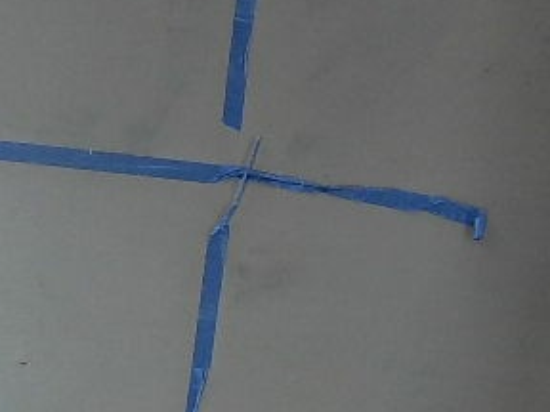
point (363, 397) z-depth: 0.474 m.
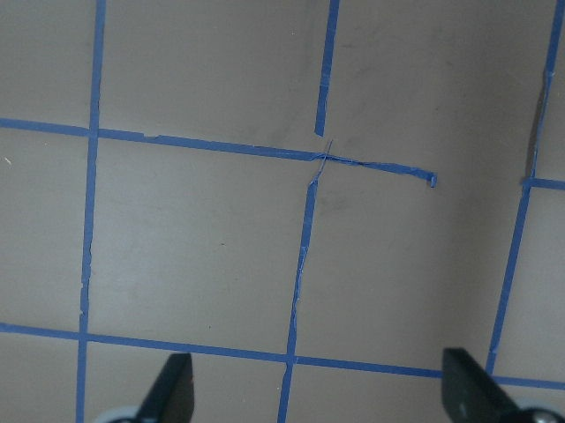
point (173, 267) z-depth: 0.473 m.
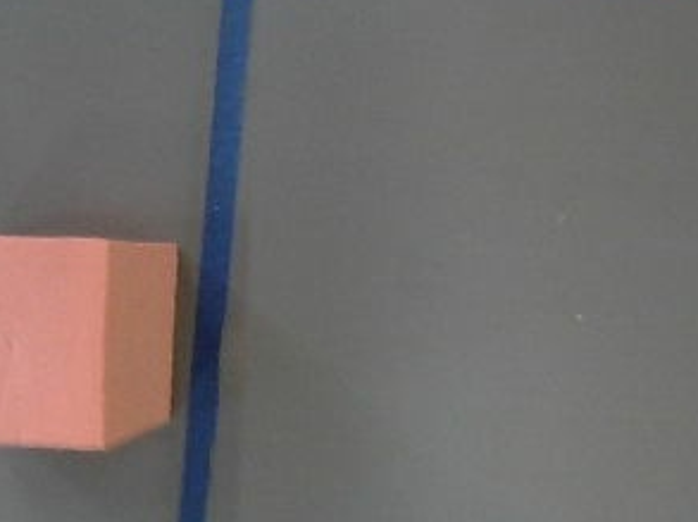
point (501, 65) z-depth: 0.356 m.
